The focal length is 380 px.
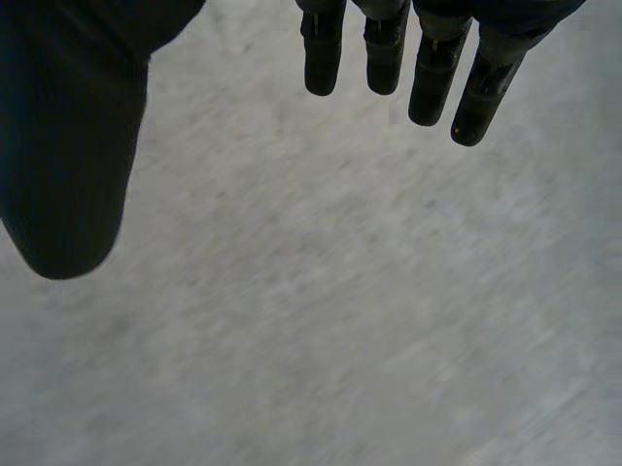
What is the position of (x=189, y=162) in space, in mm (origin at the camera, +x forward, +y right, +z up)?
(566, -175, 100)

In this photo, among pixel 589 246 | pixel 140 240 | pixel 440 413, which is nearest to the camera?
pixel 140 240

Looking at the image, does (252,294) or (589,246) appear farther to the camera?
(589,246)

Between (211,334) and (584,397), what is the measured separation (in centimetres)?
74.9

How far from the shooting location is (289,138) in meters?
0.62

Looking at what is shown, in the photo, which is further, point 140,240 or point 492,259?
point 492,259

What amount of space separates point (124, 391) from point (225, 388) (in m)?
0.13

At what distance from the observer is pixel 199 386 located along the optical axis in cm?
53.7

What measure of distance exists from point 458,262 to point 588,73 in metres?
0.59

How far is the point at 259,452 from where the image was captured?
552 mm

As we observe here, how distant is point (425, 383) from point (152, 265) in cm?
48.4

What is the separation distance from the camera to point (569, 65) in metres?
0.86

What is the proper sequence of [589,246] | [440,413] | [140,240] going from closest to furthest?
[140,240] < [440,413] < [589,246]

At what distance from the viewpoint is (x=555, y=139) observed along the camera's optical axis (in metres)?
0.82

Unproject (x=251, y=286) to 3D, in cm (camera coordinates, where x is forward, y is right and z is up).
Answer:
(57.6, -8.5, -8.6)

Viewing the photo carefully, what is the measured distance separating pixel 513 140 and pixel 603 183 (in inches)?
10.32

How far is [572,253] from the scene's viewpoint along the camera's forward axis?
0.80 meters

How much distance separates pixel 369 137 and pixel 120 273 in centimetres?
45.1

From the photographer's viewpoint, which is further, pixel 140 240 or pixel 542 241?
pixel 542 241

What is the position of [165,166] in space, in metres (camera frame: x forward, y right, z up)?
(0.555, -0.206, 0.092)

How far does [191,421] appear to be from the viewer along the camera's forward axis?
0.53m

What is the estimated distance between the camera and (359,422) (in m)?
0.61

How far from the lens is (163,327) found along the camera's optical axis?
530 mm
